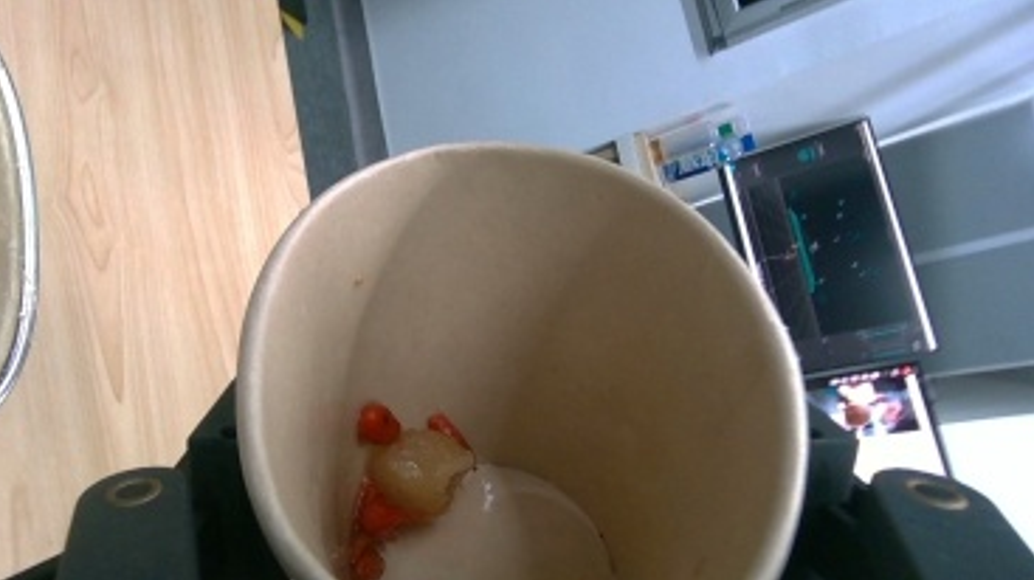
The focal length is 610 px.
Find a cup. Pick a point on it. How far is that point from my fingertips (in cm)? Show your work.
Where the fingertips would meet: at (488, 370), depth ≈ 11.2 cm
Cup: at (508, 420), depth ≈ 14.2 cm
Ahead = object depth - fingertip depth = 14.2 - 11.2 = 3.0 cm
Right of the fingertips ≈ 0.7 cm
Down from the fingertips ≈ 1.3 cm
Distance = √(ahead² + right² + down²) = √(3.0² + 0.7² + 1.3²) = 3.3 cm
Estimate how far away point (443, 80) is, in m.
1.61
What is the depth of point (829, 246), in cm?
155.4
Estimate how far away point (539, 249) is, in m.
0.11
